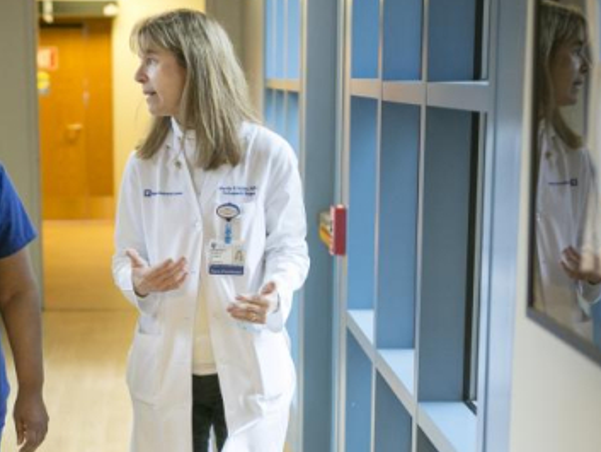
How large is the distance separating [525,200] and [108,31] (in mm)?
12898

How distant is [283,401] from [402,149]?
2.29 ft

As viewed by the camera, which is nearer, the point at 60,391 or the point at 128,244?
the point at 128,244

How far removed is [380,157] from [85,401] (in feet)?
11.1

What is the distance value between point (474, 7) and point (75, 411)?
12.4ft

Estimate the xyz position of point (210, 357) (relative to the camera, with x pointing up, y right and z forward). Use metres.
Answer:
(-0.28, -0.19, 2.76)

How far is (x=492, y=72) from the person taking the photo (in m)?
2.04

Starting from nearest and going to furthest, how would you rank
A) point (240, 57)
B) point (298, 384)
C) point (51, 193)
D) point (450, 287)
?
1. point (450, 287)
2. point (298, 384)
3. point (240, 57)
4. point (51, 193)

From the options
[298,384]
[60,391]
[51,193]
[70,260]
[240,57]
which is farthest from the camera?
[51,193]

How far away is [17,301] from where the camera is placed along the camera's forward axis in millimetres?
2988

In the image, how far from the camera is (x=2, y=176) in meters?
2.95

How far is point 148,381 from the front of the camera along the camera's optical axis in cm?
276

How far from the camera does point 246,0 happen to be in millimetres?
8325

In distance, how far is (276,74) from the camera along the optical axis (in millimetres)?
6233

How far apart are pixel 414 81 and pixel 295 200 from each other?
0.40 m

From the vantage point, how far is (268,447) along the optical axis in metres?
2.74

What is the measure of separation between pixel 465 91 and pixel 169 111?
769mm

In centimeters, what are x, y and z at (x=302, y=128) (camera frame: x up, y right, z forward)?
(35, 0, 475)

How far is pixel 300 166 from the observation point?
15.7ft

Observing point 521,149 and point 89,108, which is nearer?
point 521,149

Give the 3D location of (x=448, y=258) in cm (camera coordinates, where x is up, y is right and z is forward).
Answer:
(-7, 30, 265)

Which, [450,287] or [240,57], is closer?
[450,287]

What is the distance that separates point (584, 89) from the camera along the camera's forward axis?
154 cm
